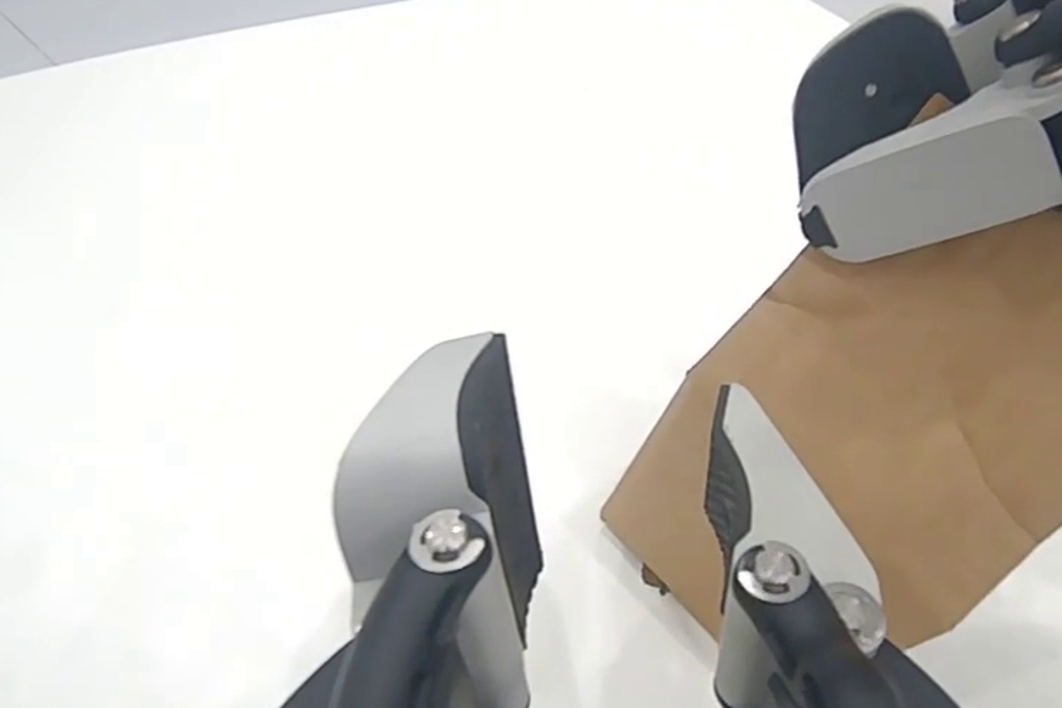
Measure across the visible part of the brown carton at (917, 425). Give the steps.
True size ≈ 8.7 cm
Endpoints: (782, 272), (1029, 553)
Apparent size = sqrt((1029 - 782)^2 + (553 - 272)^2) = 374 px
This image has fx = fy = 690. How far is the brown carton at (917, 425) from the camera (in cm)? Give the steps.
Depth = focal length * true size / apparent size = 690 * 8.7 / 374 = 16.1 cm
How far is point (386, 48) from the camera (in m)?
0.389
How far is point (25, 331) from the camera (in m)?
0.219
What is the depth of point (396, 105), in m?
0.355
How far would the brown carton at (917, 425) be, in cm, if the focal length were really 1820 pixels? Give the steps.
Depth = focal length * true size / apparent size = 1820 * 8.7 / 374 = 42.3 cm
